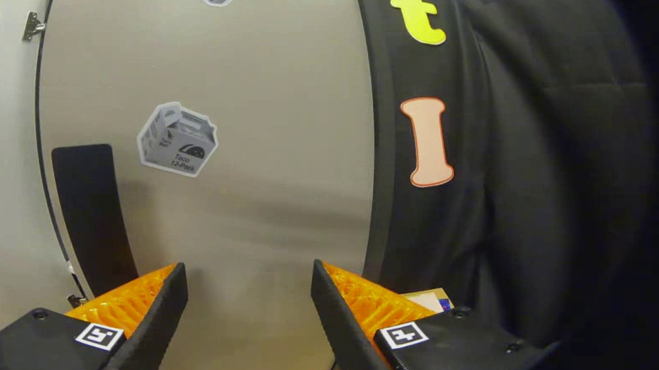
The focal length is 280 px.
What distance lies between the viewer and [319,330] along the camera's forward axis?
30.5 centimetres

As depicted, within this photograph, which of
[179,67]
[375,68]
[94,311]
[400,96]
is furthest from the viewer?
[400,96]

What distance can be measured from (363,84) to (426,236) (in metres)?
0.811

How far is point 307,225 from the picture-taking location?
0.821ft

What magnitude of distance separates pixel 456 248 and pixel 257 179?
956 millimetres

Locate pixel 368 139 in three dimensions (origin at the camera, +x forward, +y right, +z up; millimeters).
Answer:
(238, 36, 45)

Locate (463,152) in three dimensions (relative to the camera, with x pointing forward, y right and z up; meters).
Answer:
(0.907, 0.505, 0.115)

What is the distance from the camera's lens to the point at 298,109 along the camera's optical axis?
0.218 meters

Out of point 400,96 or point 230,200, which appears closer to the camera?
point 230,200

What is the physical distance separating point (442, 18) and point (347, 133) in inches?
41.15

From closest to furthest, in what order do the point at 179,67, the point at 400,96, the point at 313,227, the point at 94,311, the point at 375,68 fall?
the point at 94,311, the point at 179,67, the point at 375,68, the point at 313,227, the point at 400,96

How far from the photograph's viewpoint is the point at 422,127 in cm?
83.9

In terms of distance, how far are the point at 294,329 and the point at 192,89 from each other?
1.066 feet

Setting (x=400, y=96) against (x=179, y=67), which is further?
(x=400, y=96)

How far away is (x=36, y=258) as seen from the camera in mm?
294

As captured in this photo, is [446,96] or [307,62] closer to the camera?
[307,62]

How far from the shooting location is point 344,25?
0.205 meters

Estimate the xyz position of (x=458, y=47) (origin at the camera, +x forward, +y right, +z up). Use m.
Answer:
(0.871, 0.570, 0.574)

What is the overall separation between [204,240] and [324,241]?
0.375 feet

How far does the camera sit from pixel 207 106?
195mm

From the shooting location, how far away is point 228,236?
0.770 feet

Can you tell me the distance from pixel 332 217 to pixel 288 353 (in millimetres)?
250

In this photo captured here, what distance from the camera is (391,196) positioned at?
0.855 ft
